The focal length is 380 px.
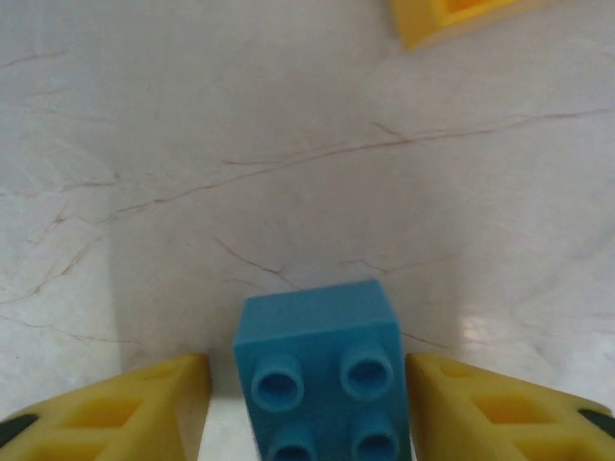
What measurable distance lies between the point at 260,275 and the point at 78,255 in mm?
41

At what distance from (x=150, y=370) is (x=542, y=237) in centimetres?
9.1

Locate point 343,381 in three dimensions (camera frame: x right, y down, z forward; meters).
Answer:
(0.007, 0.027, 0.067)

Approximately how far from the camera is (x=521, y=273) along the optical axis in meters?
0.09

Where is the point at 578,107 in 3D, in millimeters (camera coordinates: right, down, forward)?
(57, -26, 77)

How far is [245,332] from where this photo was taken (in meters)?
0.07

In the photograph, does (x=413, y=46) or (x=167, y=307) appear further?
(x=167, y=307)

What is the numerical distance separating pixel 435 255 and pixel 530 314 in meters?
0.03

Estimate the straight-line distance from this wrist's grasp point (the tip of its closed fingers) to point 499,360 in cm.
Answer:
4.8

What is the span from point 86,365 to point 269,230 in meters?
0.06

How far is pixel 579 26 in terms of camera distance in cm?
7.3

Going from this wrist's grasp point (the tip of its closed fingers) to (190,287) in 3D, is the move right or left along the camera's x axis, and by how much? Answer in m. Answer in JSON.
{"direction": "left", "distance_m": 0.026}

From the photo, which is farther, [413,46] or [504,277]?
[504,277]

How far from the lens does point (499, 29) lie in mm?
73

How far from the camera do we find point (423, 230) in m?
0.08

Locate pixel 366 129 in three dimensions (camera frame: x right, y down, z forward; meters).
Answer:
(0.013, -0.021, 0.078)

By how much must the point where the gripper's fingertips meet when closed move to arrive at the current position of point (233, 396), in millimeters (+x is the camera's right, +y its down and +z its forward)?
(-18, 6, 2)

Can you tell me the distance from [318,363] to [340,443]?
0.02 metres

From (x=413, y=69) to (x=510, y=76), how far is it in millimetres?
20

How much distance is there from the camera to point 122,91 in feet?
0.25

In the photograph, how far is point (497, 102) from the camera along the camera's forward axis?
0.251 ft

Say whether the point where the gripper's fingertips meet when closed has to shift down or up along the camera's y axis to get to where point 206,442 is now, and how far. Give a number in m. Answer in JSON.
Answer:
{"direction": "down", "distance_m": 0.020}

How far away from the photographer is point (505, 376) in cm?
7.5

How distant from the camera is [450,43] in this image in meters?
0.07
